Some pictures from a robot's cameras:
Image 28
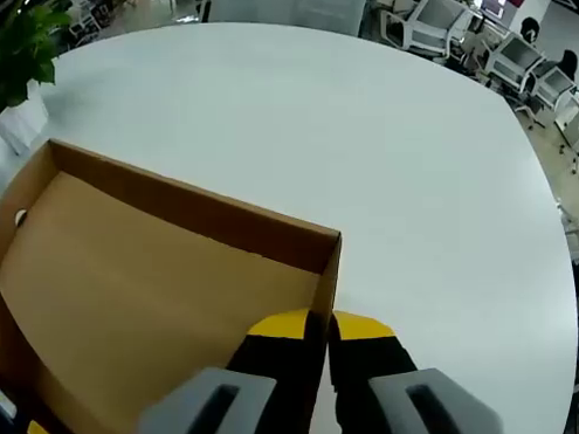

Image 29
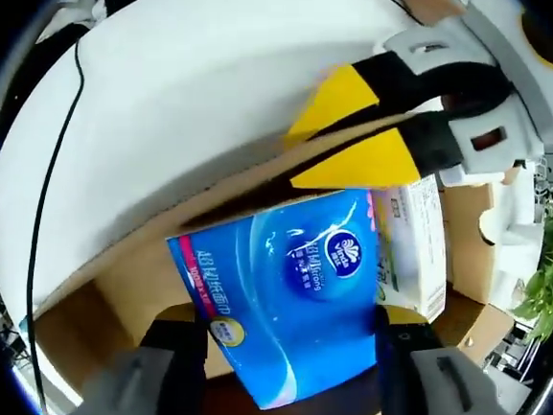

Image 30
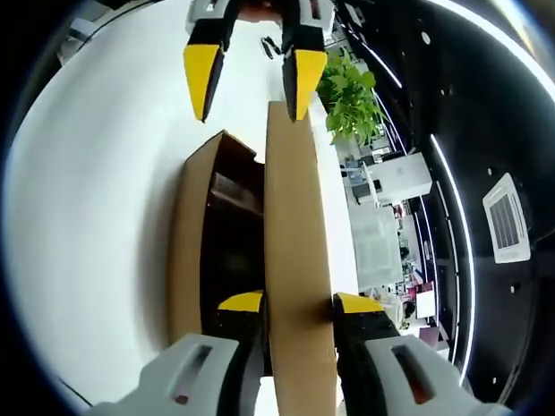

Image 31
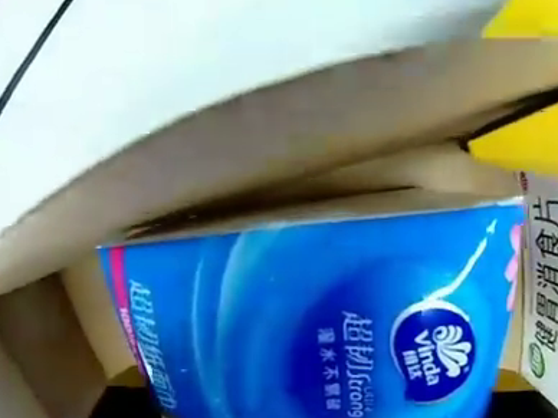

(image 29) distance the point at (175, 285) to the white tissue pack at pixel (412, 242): 0.152 metres
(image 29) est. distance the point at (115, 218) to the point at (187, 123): 0.087 metres
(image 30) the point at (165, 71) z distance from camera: 0.236 metres
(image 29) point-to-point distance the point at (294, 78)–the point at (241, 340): 0.173 metres
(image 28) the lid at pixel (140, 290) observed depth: 0.135 metres
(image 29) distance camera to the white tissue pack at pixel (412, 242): 0.089 metres
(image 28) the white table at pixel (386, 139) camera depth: 0.300 metres
